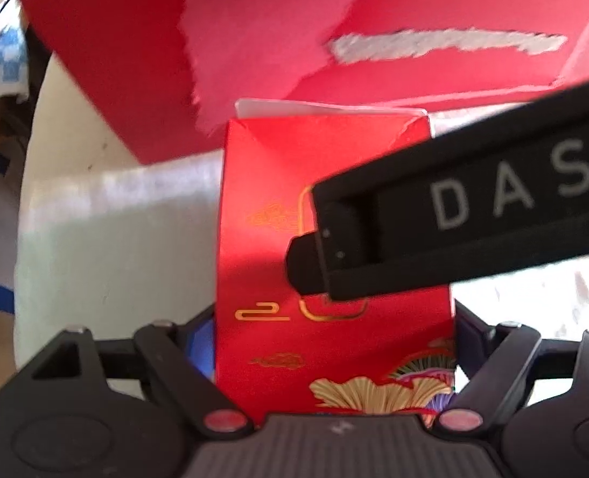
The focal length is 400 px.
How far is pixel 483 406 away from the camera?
2.46 inches

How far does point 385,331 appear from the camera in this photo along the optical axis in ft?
0.39

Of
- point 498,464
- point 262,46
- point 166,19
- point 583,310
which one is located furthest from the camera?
point 583,310

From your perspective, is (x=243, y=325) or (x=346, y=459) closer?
(x=346, y=459)

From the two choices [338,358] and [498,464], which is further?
[338,358]

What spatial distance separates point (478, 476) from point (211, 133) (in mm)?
179

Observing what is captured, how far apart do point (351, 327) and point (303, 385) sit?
0.077ft

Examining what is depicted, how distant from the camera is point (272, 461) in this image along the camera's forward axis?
5.4 centimetres

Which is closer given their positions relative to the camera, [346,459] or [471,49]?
[346,459]

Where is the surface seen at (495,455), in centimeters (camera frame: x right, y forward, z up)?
(3.0, 5.0, -3.5)

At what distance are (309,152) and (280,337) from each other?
0.06 meters

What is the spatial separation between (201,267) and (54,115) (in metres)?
0.16

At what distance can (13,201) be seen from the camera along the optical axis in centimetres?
71.0

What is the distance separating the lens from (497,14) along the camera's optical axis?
0.424 ft

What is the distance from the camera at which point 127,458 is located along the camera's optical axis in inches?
2.03

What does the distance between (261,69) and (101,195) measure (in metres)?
0.12

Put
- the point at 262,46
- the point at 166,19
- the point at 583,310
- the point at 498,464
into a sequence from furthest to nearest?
1. the point at 583,310
2. the point at 262,46
3. the point at 166,19
4. the point at 498,464

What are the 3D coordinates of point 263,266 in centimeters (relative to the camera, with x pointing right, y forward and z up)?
(-1.0, 12.7, -0.9)

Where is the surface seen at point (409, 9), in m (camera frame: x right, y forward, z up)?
(0.041, 0.126, 0.085)

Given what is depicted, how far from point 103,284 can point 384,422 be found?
0.568ft

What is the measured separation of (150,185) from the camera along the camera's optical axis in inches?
8.07

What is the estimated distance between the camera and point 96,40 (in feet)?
0.39

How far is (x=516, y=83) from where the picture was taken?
0.18m
